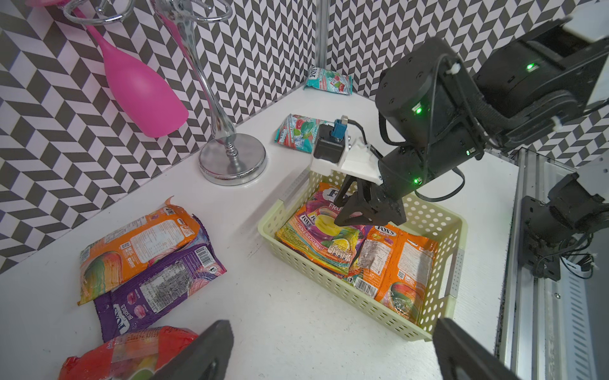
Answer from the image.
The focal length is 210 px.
Is the direct distance between the pale green basket near (432, 222) and the gripper's fingertips over 60 cm?

no

Centring the orange bag near (144, 240) horizontally in the frame: does it need to travel right or left?

right

Which vertical direction in the frame gets the purple bag near (130, 307) over to the orange bag near (144, 240)?

up

to avoid bumping into the purple bag near (130, 307), should the gripper go left or right?

right

Would the gripper's fingertips pass the orange bag near (144, 240) on a forward move of 10 cm?

no

After the gripper moves 6 cm in its pointing direction, are the fingertips beyond the point level with the purple bag near (130, 307)?

no

